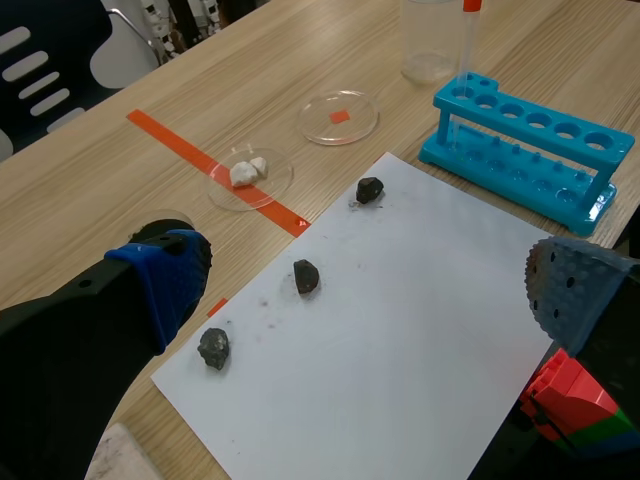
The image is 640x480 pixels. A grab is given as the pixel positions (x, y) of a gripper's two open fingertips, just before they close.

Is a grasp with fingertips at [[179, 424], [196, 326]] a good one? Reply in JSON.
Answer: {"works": false, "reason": "slips"}

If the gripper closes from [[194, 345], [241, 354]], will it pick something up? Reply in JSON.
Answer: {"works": true}

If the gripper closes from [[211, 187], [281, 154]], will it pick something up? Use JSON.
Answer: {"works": true}

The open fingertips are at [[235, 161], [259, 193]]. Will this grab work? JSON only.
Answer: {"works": true}

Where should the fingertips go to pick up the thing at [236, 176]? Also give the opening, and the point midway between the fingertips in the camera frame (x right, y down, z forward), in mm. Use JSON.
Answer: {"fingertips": [[219, 190], [280, 161]], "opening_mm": 70, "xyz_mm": [-76, -74, 406]}

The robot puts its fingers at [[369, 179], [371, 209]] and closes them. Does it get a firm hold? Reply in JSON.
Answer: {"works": true}

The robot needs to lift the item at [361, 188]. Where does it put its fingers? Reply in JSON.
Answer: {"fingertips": [[364, 173], [374, 214]]}

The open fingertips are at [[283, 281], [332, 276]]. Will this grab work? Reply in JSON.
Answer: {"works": true}

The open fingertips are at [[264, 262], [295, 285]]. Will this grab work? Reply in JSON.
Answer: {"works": false, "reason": "finger_hits_object"}

